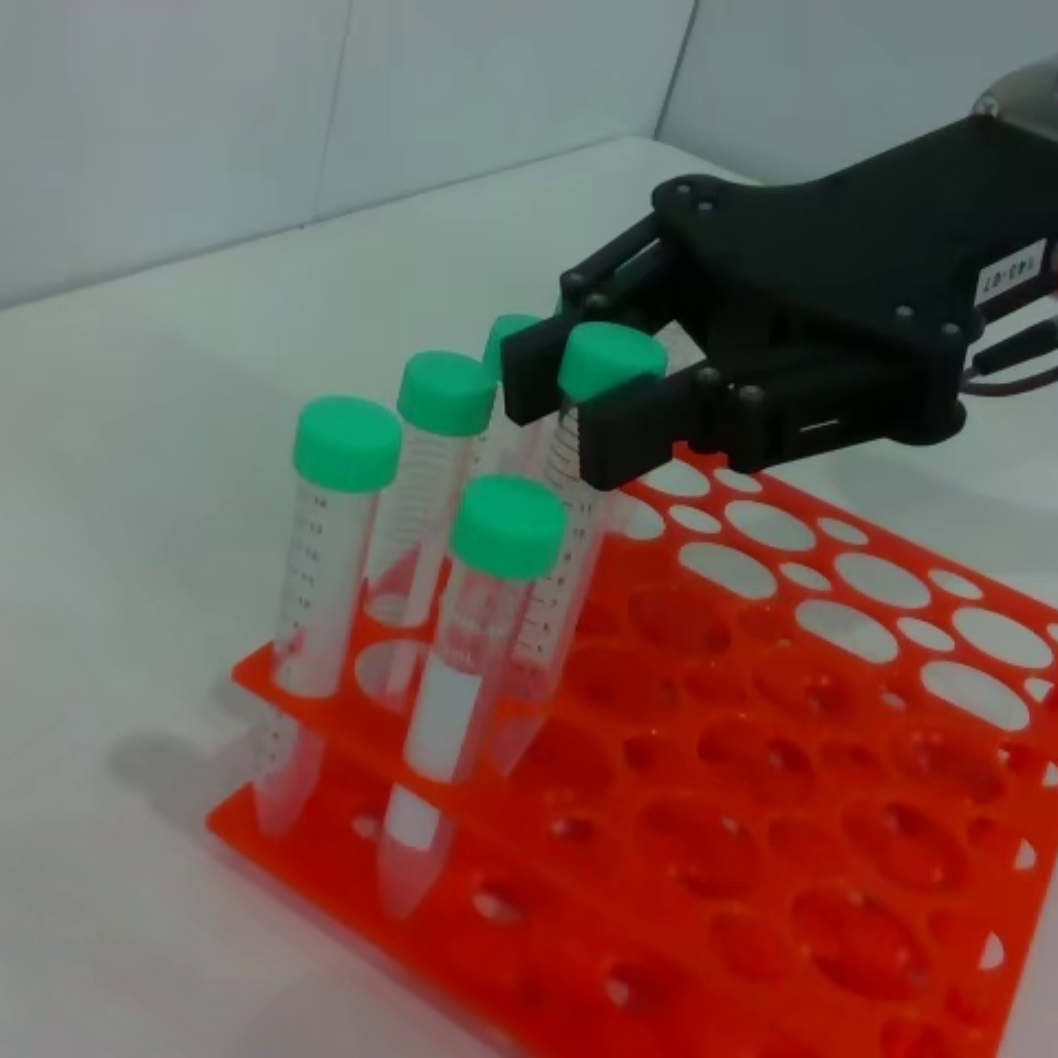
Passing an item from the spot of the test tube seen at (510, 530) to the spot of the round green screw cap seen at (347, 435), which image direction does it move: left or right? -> left
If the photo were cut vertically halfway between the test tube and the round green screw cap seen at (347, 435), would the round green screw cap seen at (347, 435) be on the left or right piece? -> left
